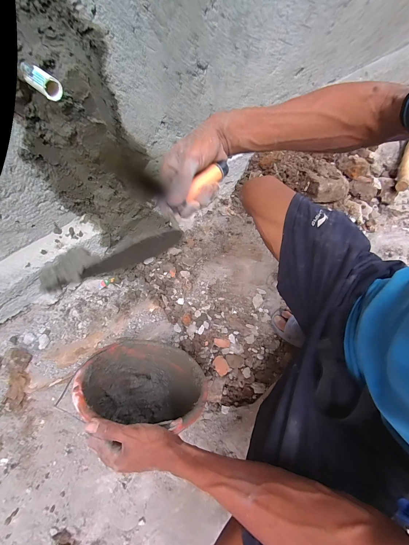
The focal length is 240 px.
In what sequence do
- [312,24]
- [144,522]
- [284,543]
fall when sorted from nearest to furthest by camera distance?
[284,543], [144,522], [312,24]

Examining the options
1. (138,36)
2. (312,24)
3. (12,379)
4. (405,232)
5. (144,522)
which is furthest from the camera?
(405,232)

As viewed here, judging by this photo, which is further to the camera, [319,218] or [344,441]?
[319,218]

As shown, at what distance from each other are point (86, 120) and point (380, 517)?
0.65 m

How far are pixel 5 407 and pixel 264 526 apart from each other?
602mm

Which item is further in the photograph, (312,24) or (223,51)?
(312,24)

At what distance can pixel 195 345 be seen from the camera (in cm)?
67.3

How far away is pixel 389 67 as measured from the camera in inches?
41.61

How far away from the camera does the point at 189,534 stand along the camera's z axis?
50.3cm

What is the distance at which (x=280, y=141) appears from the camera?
347mm

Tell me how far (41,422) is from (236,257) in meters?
0.67

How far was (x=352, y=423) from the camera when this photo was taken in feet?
1.15

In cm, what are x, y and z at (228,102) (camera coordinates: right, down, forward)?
(6.3, -46.0, 65.6)

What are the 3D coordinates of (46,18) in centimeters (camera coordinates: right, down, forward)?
(-21.7, -34.9, 33.4)

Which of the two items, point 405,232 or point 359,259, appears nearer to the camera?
point 359,259

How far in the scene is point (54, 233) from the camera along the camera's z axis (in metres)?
0.58

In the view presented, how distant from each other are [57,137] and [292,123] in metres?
0.40

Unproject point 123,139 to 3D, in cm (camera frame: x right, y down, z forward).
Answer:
(-17.8, -29.2, 53.3)

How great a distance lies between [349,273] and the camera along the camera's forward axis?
17.96 inches

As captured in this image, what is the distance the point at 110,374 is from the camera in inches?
21.76

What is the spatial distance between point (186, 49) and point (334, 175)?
55.1 cm

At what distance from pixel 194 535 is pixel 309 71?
128.3cm

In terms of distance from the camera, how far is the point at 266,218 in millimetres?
550
